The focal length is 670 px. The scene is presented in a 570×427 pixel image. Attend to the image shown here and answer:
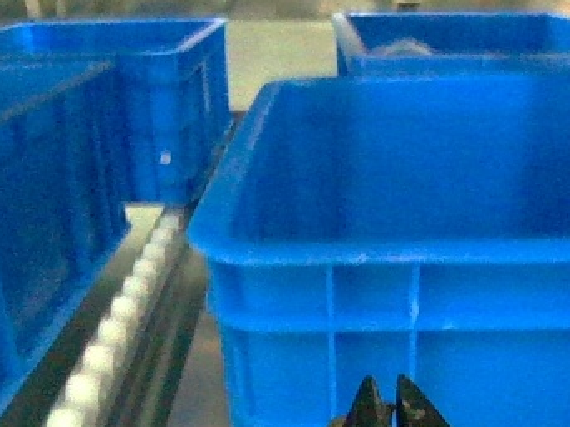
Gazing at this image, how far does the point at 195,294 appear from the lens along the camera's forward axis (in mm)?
617

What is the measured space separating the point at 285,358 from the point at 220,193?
0.077 meters

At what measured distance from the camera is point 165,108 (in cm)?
69.6

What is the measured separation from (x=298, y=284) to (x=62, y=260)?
1.128ft

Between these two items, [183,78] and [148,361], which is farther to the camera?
[183,78]

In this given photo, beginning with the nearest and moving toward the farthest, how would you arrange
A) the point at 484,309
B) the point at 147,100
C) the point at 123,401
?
the point at 484,309, the point at 123,401, the point at 147,100

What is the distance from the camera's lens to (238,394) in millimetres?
261

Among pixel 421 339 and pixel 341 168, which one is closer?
pixel 421 339

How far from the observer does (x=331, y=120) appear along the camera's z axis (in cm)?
53.4

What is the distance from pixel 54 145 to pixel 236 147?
0.213 metres

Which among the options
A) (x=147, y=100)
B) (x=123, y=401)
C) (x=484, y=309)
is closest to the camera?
(x=484, y=309)

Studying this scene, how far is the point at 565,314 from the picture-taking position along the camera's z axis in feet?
0.737

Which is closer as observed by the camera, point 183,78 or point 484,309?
point 484,309

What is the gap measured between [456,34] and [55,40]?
0.613 m

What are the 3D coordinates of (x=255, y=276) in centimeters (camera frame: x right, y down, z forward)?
(-1.0, 2.2, 23.1)

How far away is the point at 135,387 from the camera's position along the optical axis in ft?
1.662

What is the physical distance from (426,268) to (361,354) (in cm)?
4.2

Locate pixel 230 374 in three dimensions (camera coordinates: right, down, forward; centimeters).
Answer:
(-2.1, 6.3, 26.3)

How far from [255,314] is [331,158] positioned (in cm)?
32.2

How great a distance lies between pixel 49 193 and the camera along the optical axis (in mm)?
501

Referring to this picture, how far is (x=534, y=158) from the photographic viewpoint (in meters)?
0.537

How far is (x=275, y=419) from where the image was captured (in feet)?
0.853

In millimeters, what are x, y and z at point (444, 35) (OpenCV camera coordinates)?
(243, -271, 1033)
